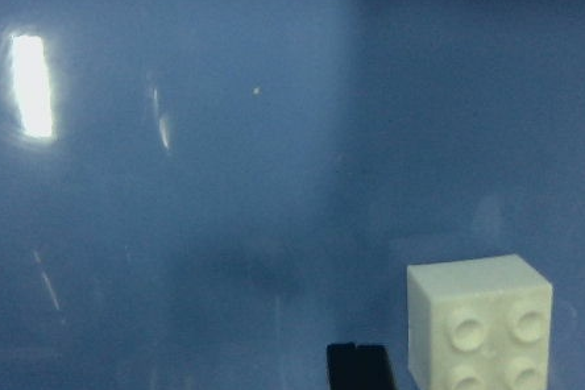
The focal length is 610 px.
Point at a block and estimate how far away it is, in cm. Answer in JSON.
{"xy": [481, 310], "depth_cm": 15.1}
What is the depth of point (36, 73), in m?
0.141
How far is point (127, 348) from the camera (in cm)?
16.2
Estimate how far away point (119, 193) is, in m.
0.151
